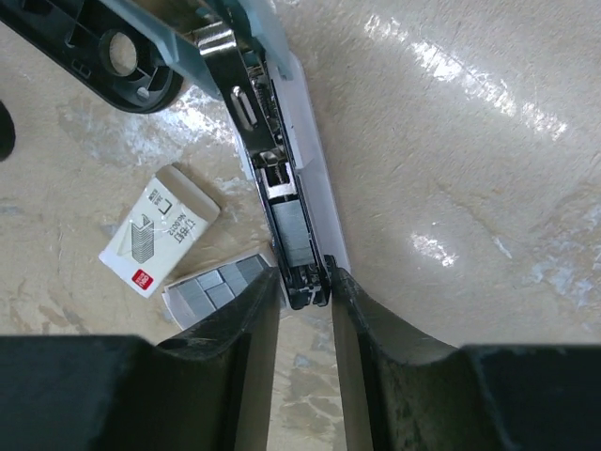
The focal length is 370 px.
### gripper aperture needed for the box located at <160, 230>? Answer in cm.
Approximately 2.9 centimetres

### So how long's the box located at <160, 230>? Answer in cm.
Approximately 5.6 centimetres

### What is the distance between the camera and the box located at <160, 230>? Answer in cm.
Approximately 15.8 centimetres

